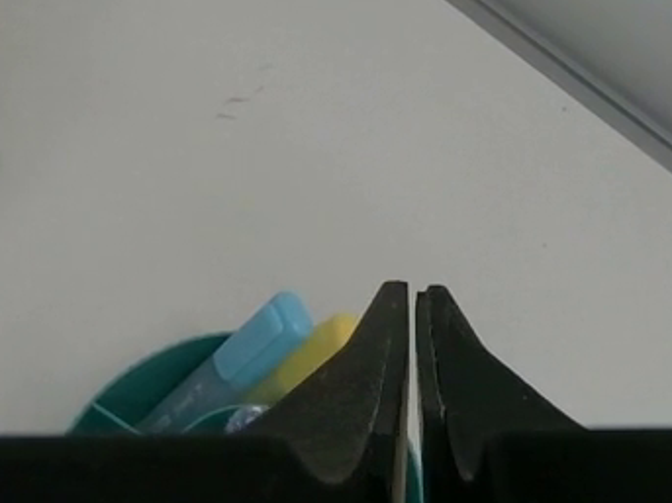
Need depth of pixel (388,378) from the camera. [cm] 9.7 cm
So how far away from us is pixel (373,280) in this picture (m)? 0.483 m
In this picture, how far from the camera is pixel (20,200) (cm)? 48.1 cm
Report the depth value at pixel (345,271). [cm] 48.4 cm
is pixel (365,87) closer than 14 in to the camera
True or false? false
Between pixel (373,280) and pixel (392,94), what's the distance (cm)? 16.1 cm
